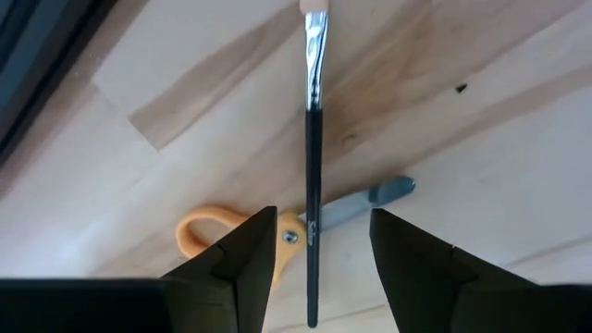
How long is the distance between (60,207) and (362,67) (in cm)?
17.8

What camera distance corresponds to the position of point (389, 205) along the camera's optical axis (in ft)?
0.411

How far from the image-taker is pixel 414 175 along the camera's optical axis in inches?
4.60

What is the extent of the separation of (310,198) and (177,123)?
65 millimetres

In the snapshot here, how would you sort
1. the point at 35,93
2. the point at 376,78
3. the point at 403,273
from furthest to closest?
the point at 35,93
the point at 376,78
the point at 403,273

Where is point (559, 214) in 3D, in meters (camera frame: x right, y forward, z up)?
(0.099, 0.112, -0.017)

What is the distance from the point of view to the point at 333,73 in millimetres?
106

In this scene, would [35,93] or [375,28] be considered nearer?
[375,28]

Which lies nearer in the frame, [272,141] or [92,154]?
[272,141]

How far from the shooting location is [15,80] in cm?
11.7

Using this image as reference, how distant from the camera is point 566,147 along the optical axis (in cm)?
10.1

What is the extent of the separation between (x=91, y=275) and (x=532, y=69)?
249mm

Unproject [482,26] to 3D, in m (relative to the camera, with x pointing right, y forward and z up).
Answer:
(0.057, 0.091, 0.043)

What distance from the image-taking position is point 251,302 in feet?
0.235

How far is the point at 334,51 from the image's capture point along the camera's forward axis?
0.336 feet

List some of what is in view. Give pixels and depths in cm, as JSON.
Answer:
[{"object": "dark-handled paintbrush", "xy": [312, 177], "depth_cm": 12.1}]

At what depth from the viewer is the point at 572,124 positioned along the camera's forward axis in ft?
0.320
